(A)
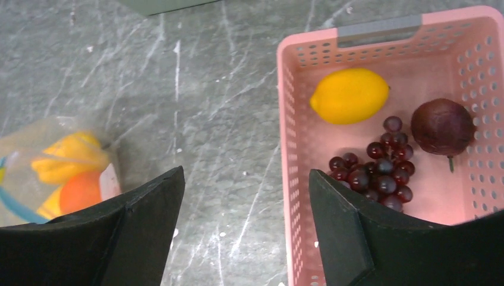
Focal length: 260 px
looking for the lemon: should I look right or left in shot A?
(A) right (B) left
A
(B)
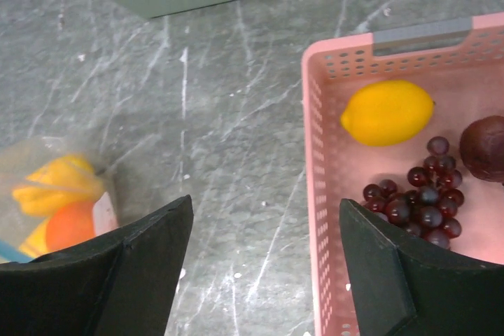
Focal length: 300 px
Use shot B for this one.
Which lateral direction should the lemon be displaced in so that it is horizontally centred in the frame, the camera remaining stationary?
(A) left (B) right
A
